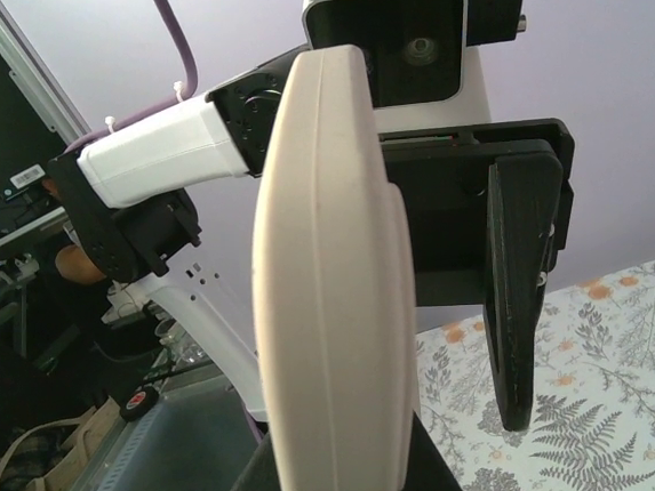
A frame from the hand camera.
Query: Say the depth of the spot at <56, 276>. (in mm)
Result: 1494
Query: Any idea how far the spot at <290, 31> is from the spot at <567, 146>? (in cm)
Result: 55.0
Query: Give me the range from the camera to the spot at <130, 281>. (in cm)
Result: 44.7
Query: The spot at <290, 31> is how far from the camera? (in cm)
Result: 64.3
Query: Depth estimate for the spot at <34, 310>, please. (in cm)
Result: 321.1
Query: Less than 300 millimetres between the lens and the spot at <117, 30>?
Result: No
